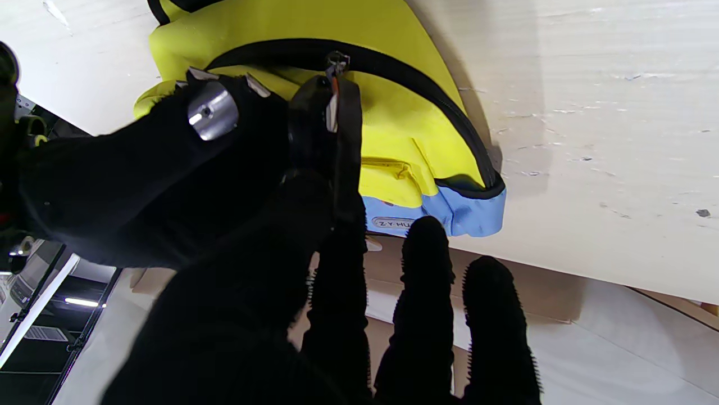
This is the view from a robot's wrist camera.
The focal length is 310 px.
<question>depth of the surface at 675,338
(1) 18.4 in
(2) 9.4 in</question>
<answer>(1)</answer>
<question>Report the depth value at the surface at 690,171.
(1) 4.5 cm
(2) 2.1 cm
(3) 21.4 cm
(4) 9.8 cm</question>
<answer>(3)</answer>
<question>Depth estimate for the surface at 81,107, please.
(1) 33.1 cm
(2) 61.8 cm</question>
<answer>(2)</answer>
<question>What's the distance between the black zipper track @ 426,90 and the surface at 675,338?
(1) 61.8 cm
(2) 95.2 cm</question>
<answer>(1)</answer>
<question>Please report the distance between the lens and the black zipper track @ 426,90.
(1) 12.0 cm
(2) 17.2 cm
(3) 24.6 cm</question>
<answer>(2)</answer>
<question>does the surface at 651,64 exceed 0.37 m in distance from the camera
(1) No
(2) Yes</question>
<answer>(1)</answer>
